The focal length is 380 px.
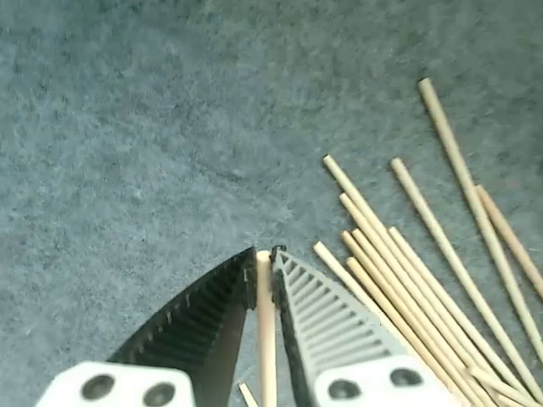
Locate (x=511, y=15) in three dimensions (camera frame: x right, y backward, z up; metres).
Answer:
(0.131, -0.207, 0.102)

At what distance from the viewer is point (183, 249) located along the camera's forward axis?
0.759ft

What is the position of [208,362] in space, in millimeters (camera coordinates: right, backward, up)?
(-14, -84, -35)

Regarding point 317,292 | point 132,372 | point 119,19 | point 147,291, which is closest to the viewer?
point 132,372

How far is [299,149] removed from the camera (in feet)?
0.724

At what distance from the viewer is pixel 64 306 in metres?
0.239

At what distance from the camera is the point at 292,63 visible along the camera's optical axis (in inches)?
8.40

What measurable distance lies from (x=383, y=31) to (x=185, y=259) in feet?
0.563

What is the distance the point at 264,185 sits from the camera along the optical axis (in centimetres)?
22.4

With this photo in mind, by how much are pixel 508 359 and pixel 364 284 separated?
0.338ft

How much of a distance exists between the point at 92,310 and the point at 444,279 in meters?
0.215

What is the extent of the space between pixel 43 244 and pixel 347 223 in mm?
183

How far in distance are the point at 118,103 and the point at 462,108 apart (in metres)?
0.194

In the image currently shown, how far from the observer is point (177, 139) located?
22.1 centimetres

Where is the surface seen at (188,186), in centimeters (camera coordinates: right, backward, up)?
(-4.8, -22.5, 1.1)

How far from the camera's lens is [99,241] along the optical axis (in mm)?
232

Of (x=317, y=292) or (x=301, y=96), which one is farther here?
(x=301, y=96)

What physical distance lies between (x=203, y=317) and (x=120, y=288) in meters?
0.159

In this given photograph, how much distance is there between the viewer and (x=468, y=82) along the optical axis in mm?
213

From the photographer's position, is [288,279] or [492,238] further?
[492,238]

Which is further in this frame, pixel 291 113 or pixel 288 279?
pixel 291 113

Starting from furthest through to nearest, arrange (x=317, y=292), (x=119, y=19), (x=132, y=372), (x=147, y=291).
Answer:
1. (x=147, y=291)
2. (x=119, y=19)
3. (x=317, y=292)
4. (x=132, y=372)

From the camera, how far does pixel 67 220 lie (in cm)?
23.0
